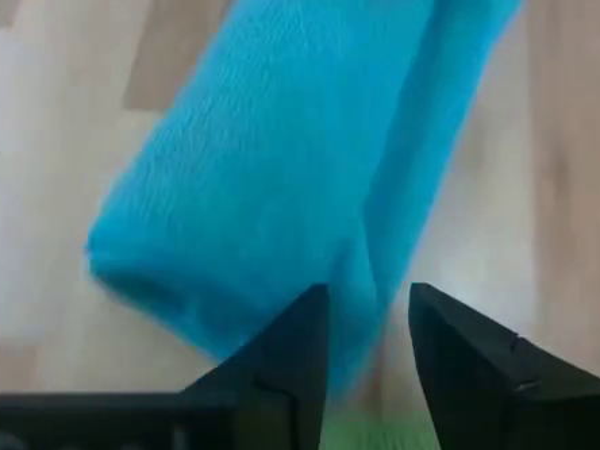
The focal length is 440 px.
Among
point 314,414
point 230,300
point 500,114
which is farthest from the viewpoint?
point 500,114

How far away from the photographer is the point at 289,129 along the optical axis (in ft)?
0.406

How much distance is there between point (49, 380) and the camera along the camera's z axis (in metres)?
0.124

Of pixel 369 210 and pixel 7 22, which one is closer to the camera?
pixel 369 210

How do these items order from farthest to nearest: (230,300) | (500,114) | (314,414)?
(500,114) > (230,300) > (314,414)

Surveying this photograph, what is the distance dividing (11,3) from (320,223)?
141 mm

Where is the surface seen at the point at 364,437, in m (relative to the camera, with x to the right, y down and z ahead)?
(0.017, 0.056, 0.115)

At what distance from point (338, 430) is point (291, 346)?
58 millimetres

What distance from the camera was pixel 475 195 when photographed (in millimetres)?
135

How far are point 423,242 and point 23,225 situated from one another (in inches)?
4.79

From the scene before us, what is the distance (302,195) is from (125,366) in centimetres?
6.8

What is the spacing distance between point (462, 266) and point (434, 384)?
0.052 metres

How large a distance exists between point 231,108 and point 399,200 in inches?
2.14

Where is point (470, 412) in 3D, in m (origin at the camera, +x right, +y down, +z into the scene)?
(0.028, 0.031, 0.069)

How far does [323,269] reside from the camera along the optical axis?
0.379 ft

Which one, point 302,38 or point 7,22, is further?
point 7,22

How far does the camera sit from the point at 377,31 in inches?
5.29

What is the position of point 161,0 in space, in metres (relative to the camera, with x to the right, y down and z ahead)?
(-0.050, -0.081, 0.160)

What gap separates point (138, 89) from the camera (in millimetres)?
150

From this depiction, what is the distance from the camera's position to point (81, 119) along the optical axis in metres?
0.147

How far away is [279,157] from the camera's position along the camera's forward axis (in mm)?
122

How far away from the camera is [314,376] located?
0.073 metres

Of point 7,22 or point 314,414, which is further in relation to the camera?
point 7,22
